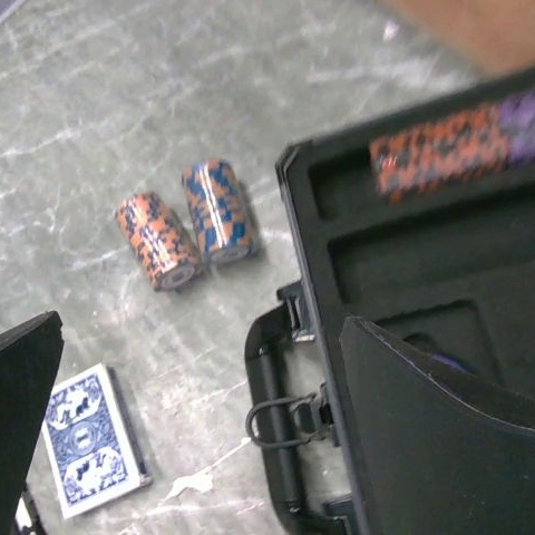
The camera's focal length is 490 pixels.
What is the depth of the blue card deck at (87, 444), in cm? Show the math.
True size ≈ 9.1 cm
Endpoints: (64, 381), (108, 501)
Size in the image = √((108 - 64)² + (501 - 381)²) = 128 px
Depth = focal length × true size / size in the image = 490 × 9.1 / 128 = 34.8 cm
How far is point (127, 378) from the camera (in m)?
0.369
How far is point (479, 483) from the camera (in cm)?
7.1
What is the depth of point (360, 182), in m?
0.307
